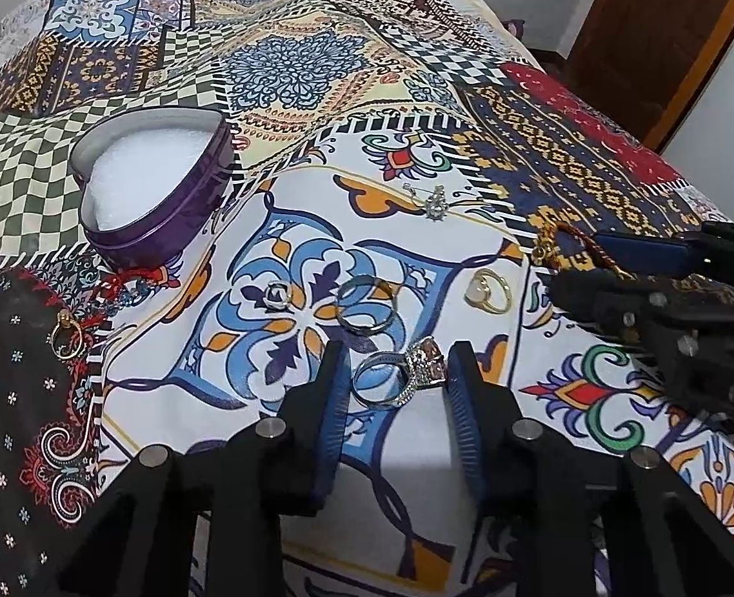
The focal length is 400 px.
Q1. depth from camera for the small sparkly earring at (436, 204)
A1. 17 cm

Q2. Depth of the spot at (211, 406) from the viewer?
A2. 12 cm

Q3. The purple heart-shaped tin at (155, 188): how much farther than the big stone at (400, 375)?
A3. 5 cm

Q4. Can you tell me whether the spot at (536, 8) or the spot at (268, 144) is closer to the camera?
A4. the spot at (268, 144)

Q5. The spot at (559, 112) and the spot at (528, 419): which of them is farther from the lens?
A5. the spot at (559, 112)

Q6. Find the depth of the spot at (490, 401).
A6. 9 cm

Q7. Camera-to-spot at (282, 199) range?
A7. 17 cm

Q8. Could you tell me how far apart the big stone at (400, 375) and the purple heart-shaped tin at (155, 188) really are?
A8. 15 cm

